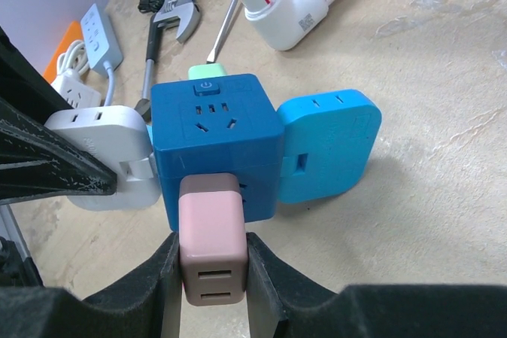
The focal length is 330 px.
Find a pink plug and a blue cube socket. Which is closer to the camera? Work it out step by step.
Pink plug: at (212, 237), depth ≈ 12.1 cm
Blue cube socket: at (217, 127), depth ≈ 14.1 cm
Compare the depths: 12.1 < 14.1
Answer: pink plug
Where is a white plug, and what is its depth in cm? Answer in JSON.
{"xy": [81, 97], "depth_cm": 43.0}
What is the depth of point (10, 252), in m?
0.454
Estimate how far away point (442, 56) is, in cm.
19.6
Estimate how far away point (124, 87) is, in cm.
43.4
